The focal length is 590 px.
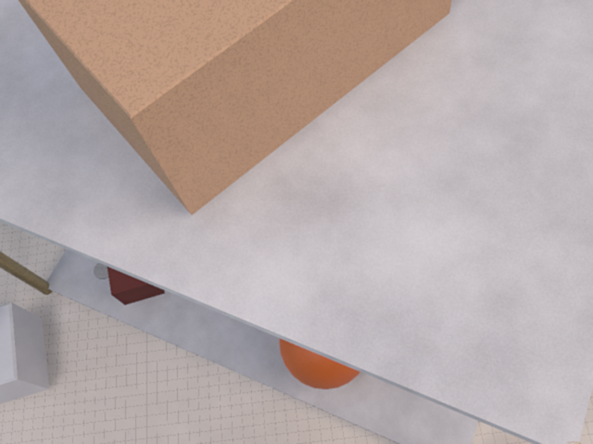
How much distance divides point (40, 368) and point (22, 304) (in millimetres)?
82

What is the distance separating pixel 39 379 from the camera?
0.564 m

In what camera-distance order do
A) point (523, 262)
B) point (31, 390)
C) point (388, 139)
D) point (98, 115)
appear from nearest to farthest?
point (523, 262) → point (388, 139) → point (98, 115) → point (31, 390)

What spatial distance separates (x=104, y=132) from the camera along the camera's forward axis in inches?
12.93

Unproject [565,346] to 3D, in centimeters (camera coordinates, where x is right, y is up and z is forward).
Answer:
(11.7, -5.4, 25.8)

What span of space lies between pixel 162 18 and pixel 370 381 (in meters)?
0.400

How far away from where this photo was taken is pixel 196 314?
1.925 ft

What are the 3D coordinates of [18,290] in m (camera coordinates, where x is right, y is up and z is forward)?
(-0.293, -0.073, 0.626)

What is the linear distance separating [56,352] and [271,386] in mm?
223

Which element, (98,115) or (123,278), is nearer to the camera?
(98,115)

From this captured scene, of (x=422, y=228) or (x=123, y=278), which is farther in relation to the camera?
(x=123, y=278)

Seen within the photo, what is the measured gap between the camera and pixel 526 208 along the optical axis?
0.938 feet

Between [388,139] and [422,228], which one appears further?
[388,139]

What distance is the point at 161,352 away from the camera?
0.584 metres

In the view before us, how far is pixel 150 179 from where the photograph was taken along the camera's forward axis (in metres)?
0.313

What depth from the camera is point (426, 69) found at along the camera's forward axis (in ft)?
1.063

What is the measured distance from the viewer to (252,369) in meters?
0.559

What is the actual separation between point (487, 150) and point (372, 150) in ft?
0.191

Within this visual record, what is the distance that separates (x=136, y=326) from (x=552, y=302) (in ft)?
1.401

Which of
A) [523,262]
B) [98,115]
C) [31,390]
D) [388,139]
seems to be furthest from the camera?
[31,390]

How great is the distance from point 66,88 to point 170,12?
133mm

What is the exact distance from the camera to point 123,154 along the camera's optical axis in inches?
12.66

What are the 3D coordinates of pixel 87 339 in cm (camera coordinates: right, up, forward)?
(-21.0, -11.8, 59.7)
